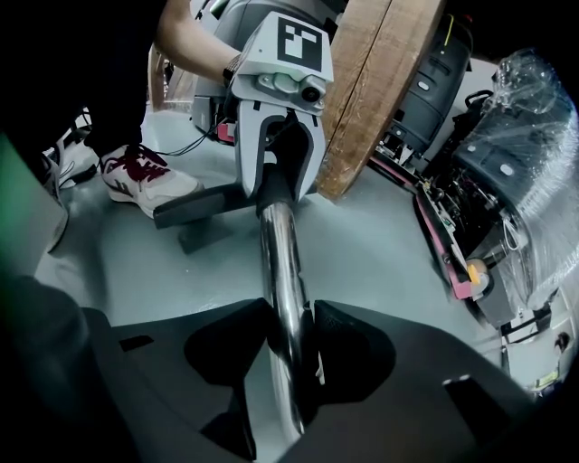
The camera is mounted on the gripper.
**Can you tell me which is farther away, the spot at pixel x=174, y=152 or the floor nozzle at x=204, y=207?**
the spot at pixel x=174, y=152

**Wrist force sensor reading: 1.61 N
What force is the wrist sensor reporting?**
The wrist sensor is reporting a force of 1.61 N.

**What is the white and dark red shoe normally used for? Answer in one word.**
Walking

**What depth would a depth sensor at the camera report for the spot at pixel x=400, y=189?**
63 centimetres

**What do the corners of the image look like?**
Mostly dark, with heavy vignetting

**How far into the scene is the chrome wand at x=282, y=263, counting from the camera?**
9 centimetres

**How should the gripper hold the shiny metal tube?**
Grip it firmly around the middle, since the smooth, round surface could slip or roll.

